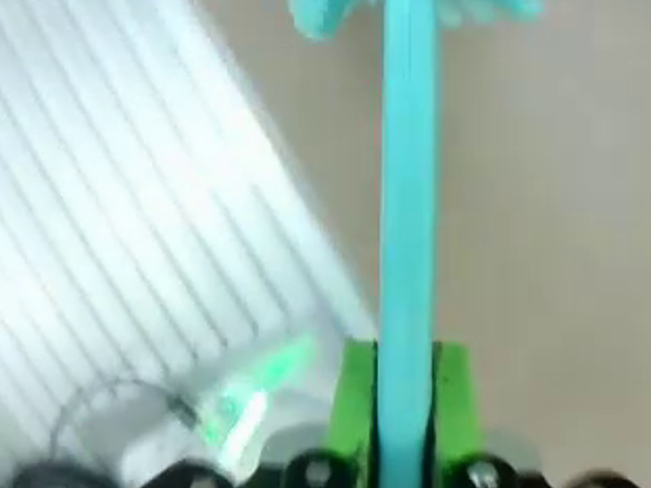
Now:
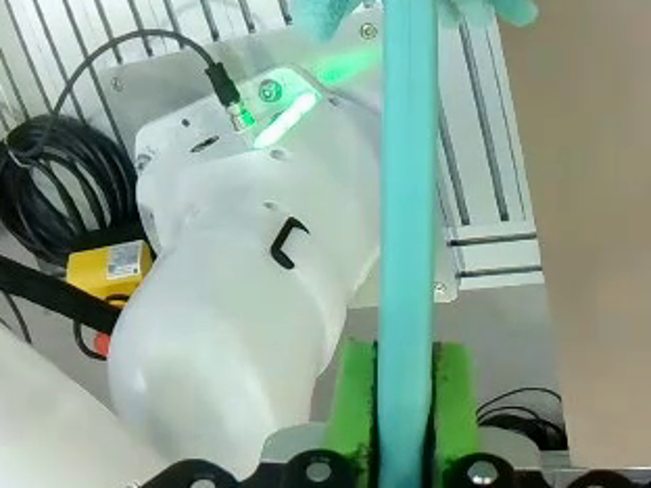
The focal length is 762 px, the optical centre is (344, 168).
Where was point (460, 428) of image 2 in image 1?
on the gripper
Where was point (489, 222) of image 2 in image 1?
hidden
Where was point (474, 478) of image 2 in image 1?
on the gripper
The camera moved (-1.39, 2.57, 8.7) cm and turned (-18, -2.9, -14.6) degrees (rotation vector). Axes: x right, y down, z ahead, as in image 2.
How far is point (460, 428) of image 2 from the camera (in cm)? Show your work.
Match in image 1: it moves with the camera, so can't triangulate
Depth by eye ≈ 12.4 cm
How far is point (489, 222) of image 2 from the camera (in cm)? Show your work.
Match in image 1: hidden, so can't triangulate
Depth by eye ≈ 48.0 cm
